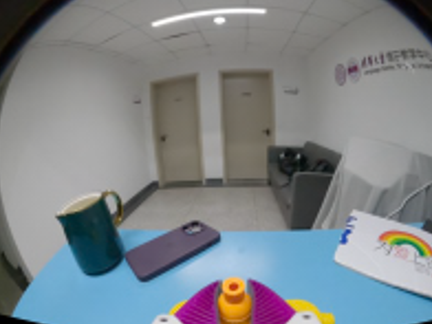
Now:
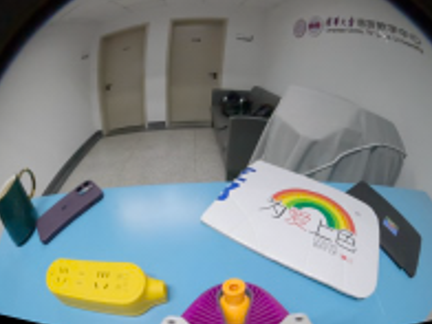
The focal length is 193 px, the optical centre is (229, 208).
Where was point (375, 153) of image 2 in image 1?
[429, 191]
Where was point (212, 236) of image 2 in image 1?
[348, 275]
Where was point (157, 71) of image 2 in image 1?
[213, 127]
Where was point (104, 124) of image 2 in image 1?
[161, 176]
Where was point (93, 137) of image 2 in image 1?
[149, 188]
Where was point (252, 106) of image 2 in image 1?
[308, 162]
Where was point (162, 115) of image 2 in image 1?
[219, 172]
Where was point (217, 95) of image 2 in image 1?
[273, 153]
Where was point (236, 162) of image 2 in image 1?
[301, 218]
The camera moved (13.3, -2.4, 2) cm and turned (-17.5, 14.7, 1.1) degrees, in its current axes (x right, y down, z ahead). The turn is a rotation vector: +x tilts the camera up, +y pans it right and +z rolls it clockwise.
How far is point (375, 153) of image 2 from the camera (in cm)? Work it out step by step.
Same point in image 1: (429, 191)
Lens distortion: too large to triangulate
Estimated depth ≈ 57.4 cm
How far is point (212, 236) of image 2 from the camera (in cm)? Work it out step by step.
Same point in image 1: (348, 275)
Lens distortion: too large to triangulate
Estimated depth ≈ 27.0 cm
